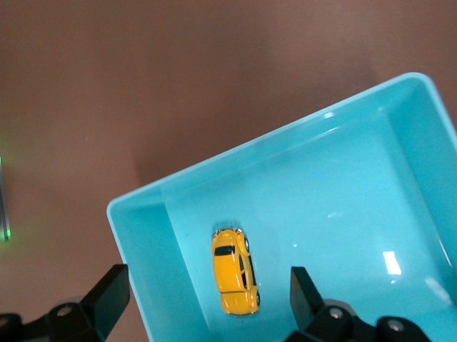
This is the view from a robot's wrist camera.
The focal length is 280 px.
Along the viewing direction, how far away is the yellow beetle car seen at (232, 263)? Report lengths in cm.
It's roughly 32.0 centimetres from the lens.

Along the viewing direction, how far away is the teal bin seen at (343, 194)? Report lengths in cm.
It's roughly 30.9 centimetres from the lens.

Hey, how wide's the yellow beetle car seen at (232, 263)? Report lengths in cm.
4.6 centimetres, roughly.

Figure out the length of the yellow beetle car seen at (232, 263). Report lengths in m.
About 0.104 metres.

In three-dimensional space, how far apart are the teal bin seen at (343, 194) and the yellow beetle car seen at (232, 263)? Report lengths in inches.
The distance is about 5.9 inches.

